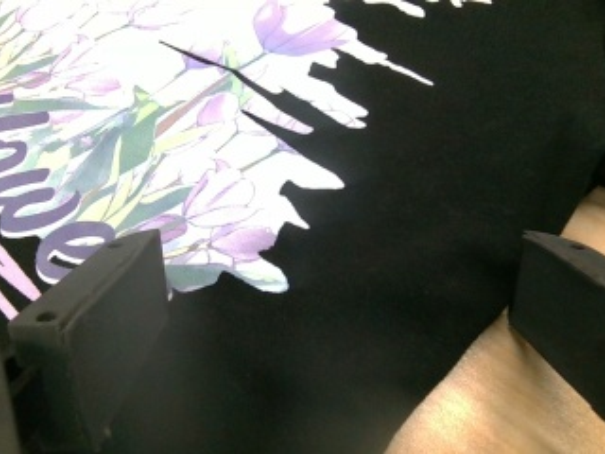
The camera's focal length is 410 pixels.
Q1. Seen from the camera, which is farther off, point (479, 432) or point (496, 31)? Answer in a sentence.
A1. Point (496, 31) is further away.

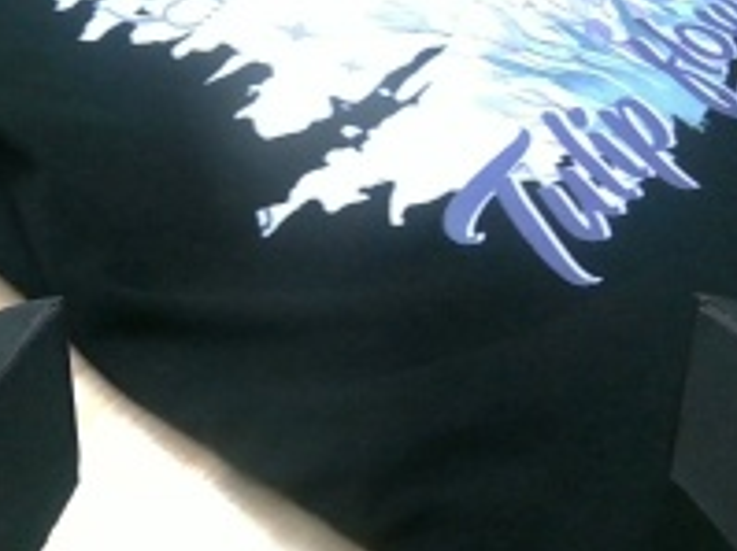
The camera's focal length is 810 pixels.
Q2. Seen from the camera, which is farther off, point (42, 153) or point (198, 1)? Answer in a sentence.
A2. Point (198, 1) is further away.

